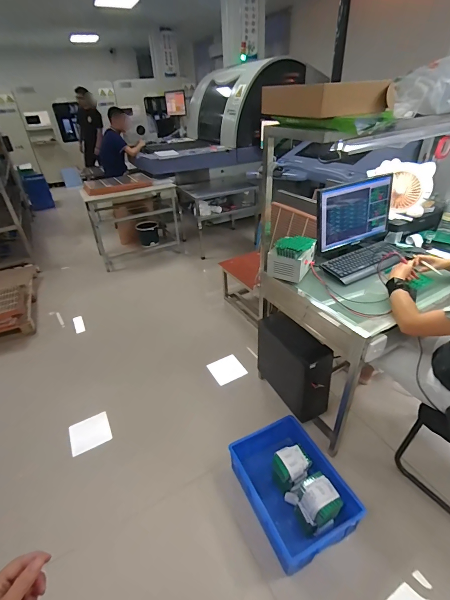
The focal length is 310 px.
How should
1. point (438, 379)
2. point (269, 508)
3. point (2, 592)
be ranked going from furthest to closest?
1. point (269, 508)
2. point (438, 379)
3. point (2, 592)

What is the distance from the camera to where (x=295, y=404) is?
1.383 metres

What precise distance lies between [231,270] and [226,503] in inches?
60.89

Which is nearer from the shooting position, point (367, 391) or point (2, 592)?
point (2, 592)

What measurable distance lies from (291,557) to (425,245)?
57.25 inches

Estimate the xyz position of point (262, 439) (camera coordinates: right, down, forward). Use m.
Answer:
(0.172, 0.647, 1.420)

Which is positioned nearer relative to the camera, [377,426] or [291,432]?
[291,432]

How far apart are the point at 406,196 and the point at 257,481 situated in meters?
1.516

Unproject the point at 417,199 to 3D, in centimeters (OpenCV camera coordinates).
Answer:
(94.2, -49.4, 150.0)

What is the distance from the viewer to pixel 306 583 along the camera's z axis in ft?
3.523

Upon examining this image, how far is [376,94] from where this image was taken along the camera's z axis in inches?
36.80

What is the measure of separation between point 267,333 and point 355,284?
0.466 meters

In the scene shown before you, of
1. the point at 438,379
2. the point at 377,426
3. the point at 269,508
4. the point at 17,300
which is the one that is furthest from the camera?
the point at 17,300

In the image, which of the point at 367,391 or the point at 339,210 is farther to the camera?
the point at 367,391

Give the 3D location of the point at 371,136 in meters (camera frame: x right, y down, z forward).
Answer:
(0.472, -0.530, 0.990)

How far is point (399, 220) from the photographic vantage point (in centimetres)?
153.2

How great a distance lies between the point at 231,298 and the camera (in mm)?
2551

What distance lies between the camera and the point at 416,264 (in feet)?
4.218

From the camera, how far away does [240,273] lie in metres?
2.442

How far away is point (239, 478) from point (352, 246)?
1.195 m

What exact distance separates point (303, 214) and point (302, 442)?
149.2 cm

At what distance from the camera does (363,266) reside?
1.335m

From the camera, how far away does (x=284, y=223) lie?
227.6 cm
